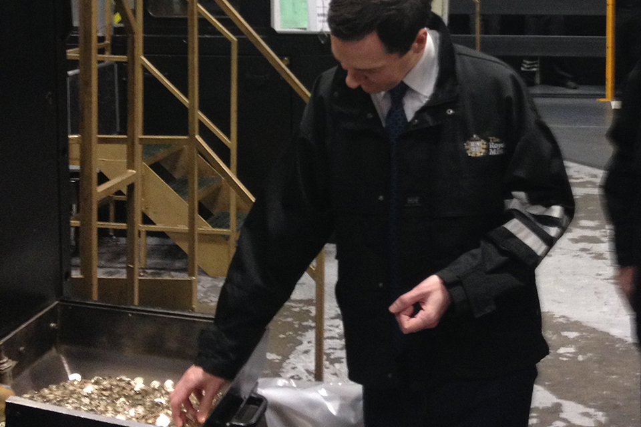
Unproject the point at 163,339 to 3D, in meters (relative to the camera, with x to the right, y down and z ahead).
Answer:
(-0.48, 0.39, 2.50)

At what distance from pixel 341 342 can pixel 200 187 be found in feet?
5.81

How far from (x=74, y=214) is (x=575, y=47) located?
834 cm

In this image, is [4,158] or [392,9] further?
[4,158]

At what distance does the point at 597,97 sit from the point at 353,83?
11034 mm

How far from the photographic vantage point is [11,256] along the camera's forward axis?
100 inches

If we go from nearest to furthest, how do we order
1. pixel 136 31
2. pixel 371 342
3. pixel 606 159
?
pixel 371 342 < pixel 136 31 < pixel 606 159

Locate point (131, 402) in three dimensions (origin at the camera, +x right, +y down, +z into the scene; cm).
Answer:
(-57, 58, 248)

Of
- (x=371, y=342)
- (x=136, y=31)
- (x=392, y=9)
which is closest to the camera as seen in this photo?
(x=392, y=9)

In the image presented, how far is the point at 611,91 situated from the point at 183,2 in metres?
6.97

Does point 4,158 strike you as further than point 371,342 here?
Yes

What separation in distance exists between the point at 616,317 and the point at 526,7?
7323mm

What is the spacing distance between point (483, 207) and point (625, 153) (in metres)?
0.61

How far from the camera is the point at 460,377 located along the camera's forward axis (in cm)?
184

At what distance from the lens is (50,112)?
2.68 metres

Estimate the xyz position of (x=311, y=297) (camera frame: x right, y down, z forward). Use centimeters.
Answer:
(-6, 54, 521)

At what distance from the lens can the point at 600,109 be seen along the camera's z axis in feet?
36.5

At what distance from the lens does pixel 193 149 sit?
3.74 m

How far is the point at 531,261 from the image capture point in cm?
170

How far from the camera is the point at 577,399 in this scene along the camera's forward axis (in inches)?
150

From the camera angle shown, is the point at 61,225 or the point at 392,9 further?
the point at 61,225

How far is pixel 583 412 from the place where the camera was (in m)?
3.70

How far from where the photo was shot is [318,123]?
6.12ft
